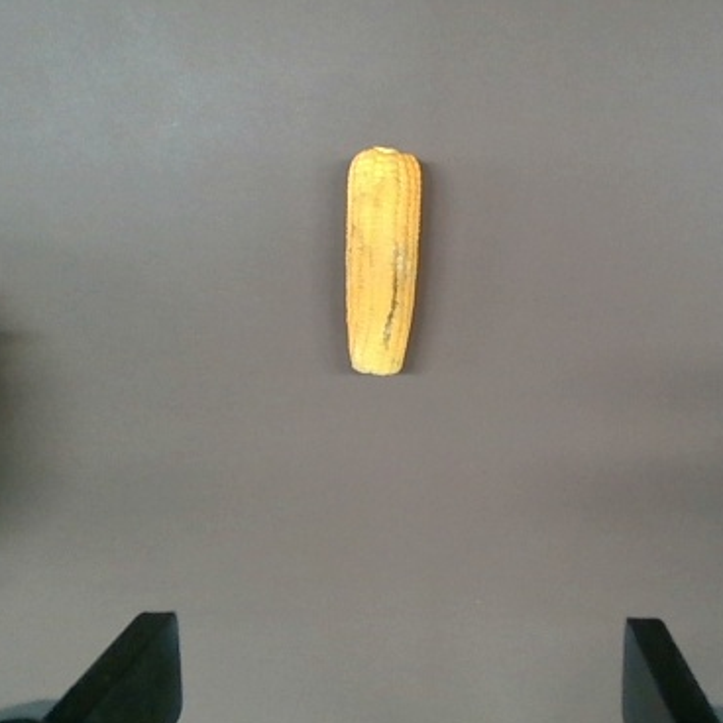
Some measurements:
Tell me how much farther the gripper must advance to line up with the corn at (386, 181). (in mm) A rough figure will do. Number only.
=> 351
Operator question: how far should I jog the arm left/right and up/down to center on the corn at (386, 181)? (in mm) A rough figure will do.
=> 33 left, then 137 up
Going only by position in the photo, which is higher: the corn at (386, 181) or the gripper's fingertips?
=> the corn at (386, 181)
